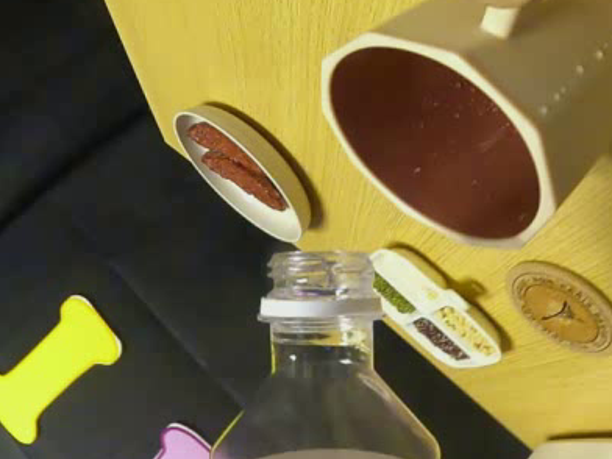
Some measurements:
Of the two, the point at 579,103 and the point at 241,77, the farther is the point at 241,77.
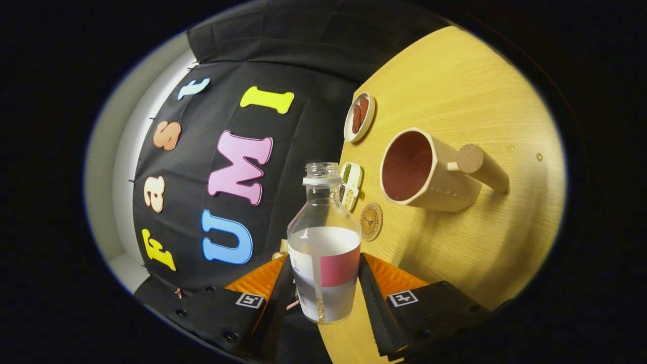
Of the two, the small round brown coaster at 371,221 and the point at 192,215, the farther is the point at 192,215.
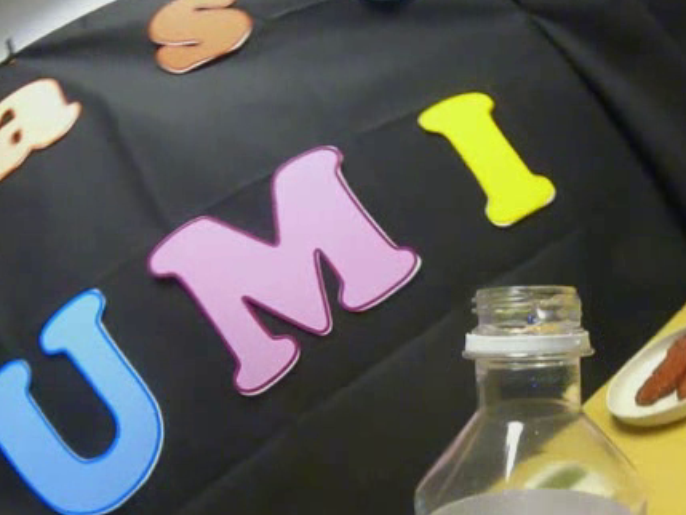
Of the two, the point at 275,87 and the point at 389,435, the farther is the point at 275,87.
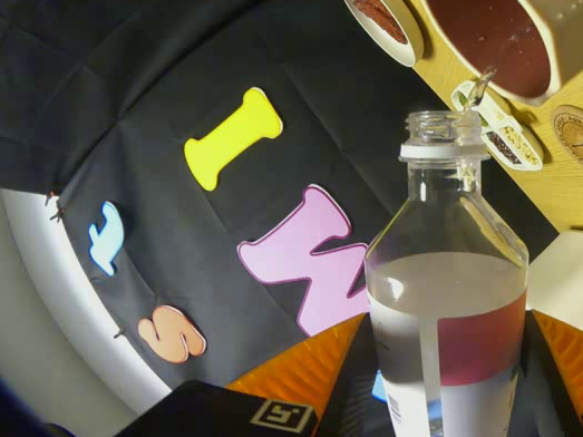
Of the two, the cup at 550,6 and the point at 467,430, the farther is the point at 467,430.
